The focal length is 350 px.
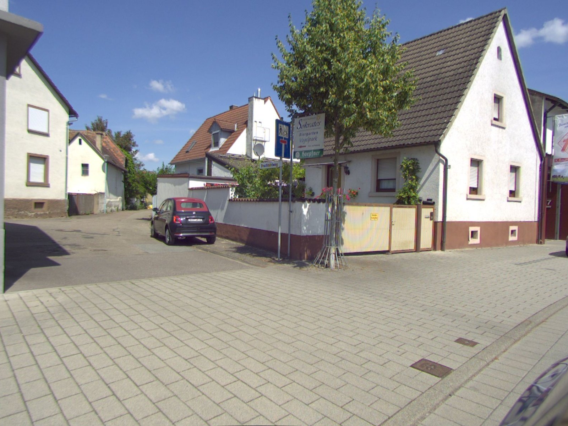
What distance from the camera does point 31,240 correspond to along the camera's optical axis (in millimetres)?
10167

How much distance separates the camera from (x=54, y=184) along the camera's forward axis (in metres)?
20.3

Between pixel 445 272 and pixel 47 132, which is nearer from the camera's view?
pixel 445 272

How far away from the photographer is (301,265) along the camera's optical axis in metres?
8.23

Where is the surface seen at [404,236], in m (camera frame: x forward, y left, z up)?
(11.38, -3.76, -0.73)

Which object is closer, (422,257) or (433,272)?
(433,272)

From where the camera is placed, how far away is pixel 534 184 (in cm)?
1634

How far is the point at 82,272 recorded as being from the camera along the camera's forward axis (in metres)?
6.45

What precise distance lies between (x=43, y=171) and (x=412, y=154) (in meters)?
19.9

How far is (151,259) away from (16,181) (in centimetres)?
1539

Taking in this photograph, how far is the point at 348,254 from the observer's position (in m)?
10.2

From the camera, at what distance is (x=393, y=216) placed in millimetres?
11040

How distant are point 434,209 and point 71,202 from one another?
79.0ft

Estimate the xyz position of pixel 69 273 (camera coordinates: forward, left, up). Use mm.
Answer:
(6302, 3996, -1089)

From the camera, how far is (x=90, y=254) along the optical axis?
8477 mm

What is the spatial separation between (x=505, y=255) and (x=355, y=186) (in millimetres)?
5574

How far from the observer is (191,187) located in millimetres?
15848

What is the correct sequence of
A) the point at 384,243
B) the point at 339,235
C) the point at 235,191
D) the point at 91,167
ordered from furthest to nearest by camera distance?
the point at 91,167, the point at 235,191, the point at 384,243, the point at 339,235

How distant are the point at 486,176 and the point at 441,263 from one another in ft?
20.0

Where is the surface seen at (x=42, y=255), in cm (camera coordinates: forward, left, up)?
(793, 568, -97)

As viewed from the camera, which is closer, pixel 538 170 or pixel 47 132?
pixel 538 170

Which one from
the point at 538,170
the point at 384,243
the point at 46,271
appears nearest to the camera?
the point at 46,271

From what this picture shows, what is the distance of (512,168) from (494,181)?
1.57 metres
